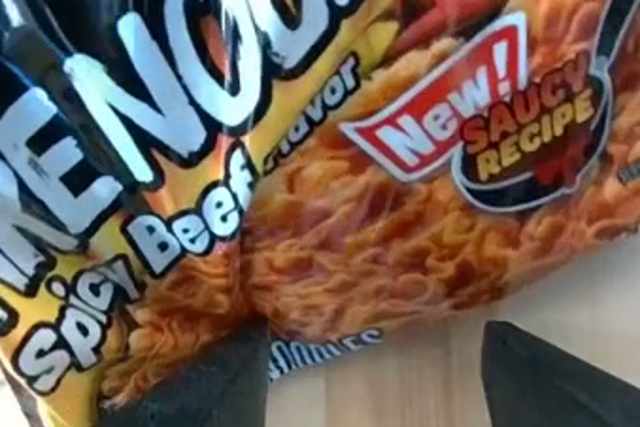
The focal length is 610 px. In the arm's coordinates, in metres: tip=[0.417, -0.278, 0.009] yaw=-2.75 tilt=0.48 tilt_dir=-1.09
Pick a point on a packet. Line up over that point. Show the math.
Packet: at (280, 142)
Spot straight below the gripper: (376, 347)
Gap right in the image ≈ -0.013 m
Gap up in the image ≈ 0.026 m
Image right, in the arm's axes = (cos(yaw), sin(yaw)) = (cos(-2.75), sin(-2.75)) = (-0.924, -0.382)
Image up, in the arm's axes = (-sin(yaw), cos(yaw)) = (0.382, -0.924)
Move = gap right * image right + gap up * image up = -0.013 * (-0.924, -0.382) + 0.026 * (0.382, -0.924) = (0.022, -0.019) m
New position = tip + move = (0.417, -0.278) + (0.022, -0.019) = (0.439, -0.297) m
Length of the move = sqrt(0.022^2 + (-0.019)^2) = 0.029 m
Lined up to begin with (within 0.02 m)? 0.029 >= 0.02, so no
